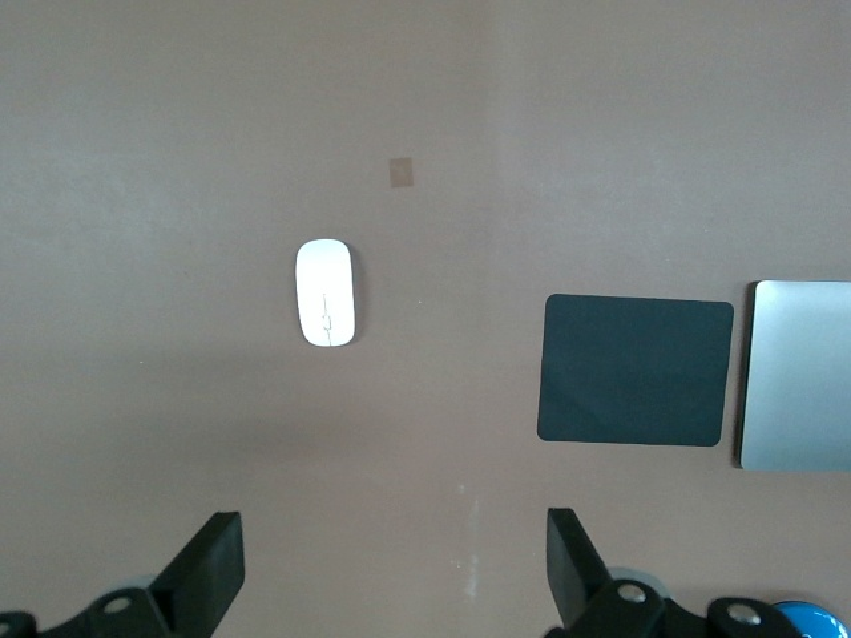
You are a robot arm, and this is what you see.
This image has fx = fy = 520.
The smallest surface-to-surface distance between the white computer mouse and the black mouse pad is 203mm.
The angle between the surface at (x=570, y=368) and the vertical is 90 degrees.
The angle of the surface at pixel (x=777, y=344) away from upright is 90 degrees.
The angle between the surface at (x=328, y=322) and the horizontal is 1 degree.
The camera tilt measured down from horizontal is 83 degrees.
